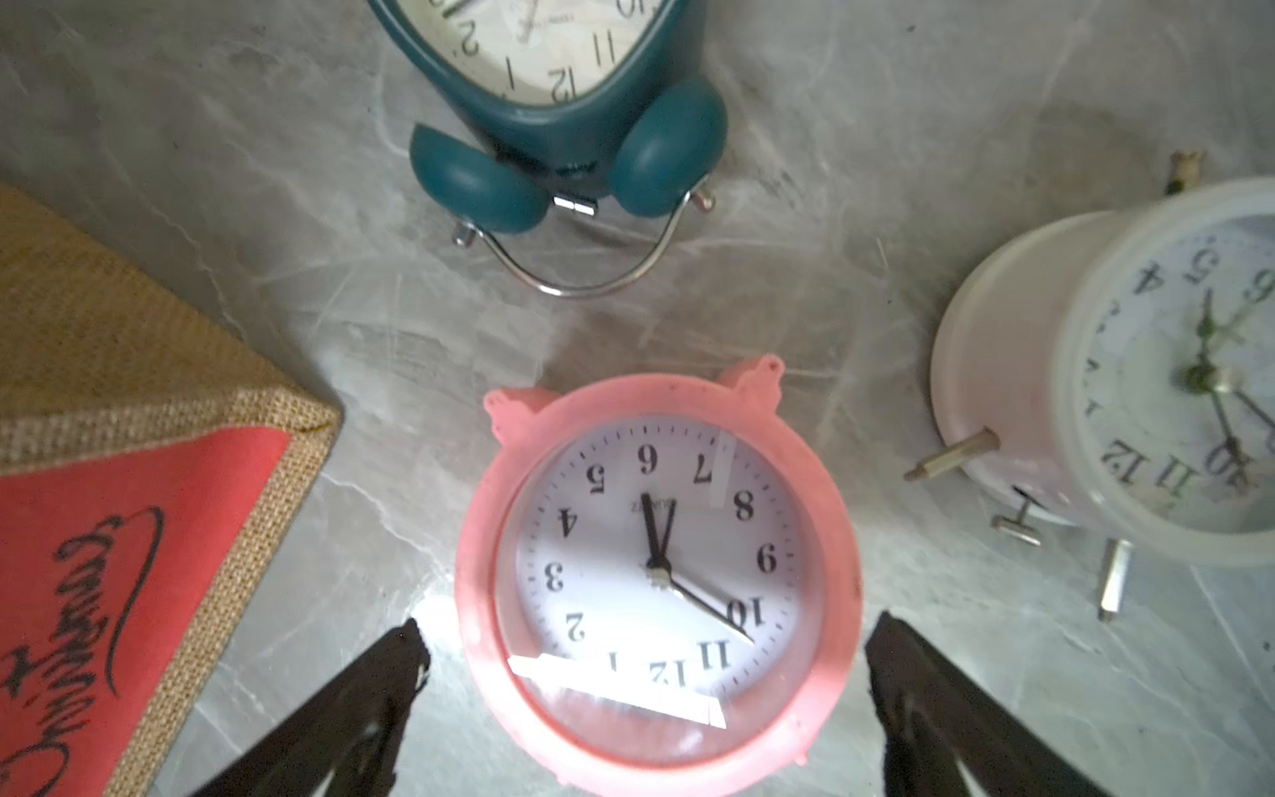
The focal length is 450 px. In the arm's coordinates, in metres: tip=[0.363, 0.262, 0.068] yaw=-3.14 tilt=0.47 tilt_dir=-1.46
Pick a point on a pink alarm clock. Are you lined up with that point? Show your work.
Pink alarm clock: at (657, 572)
Where the gripper would land: (642, 601)
Gap right in the image ≈ 0.003 m
Gap up in the image ≈ 0.008 m
Image right, in the arm's axes = (cos(yaw), sin(yaw)) = (cos(-3.14), sin(-3.14)) = (-1.000, -0.002)
Image up, in the arm's axes = (-sin(yaw), cos(yaw)) = (0.002, -1.000)
Move = gap right · image right + gap up · image up = 0.003 · (-1.000, -0.002) + 0.008 · (0.002, -1.000) = (-0.003, -0.008) m
New position = tip + move = (0.363, 0.262) + (-0.003, -0.008) = (0.360, 0.254) m
Distance to move = √((-0.003)² + (-0.008)²) = 0.009 m
Lined up (within 0.02 m)? 0.009 < 0.02, so yes
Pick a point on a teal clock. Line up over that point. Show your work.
Teal clock: at (572, 103)
Where the gripper would land: (642, 601)
Gap right in the image ≈ -0.016 m
Gap up in the image ≈ 0.111 m
Image right, in the arm's axes = (cos(yaw), sin(yaw)) = (cos(-3.14), sin(-3.14)) = (-1.000, -0.002)
Image up, in the arm's axes = (-sin(yaw), cos(yaw)) = (0.002, -1.000)
Move = gap right · image right + gap up · image up = -0.016 · (-1.000, -0.002) + 0.111 · (0.002, -1.000) = (0.016, -0.111) m
New position = tip + move = (0.363, 0.262) + (0.016, -0.111) = (0.379, 0.151) m
Distance to move = √(0.016² + (-0.111)²) = 0.112 m
Lined up before moving (within 0.02 m)? 0.112 ≥ 0.02, so no
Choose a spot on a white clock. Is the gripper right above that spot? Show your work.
White clock: at (1104, 372)
Where the gripper would land: (642, 601)
Gap right in the image ≈ 0.113 m
Gap up in the image ≈ 0.058 m
Image right, in the arm's axes = (cos(yaw), sin(yaw)) = (cos(-3.14), sin(-3.14)) = (-1.000, -0.002)
Image up, in the arm's axes = (-sin(yaw), cos(yaw)) = (0.002, -1.000)
Move = gap right · image right + gap up · image up = 0.113 · (-1.000, -0.002) + 0.058 · (0.002, -1.000) = (-0.113, -0.058) m
New position = tip + move = (0.363, 0.262) + (-0.113, -0.058) = (0.250, 0.204) m
Distance to move = √((-0.113)² + (-0.058)²) = 0.127 m
Lined up (within 0.02 m)? 0.127 ≥ 0.02, so no
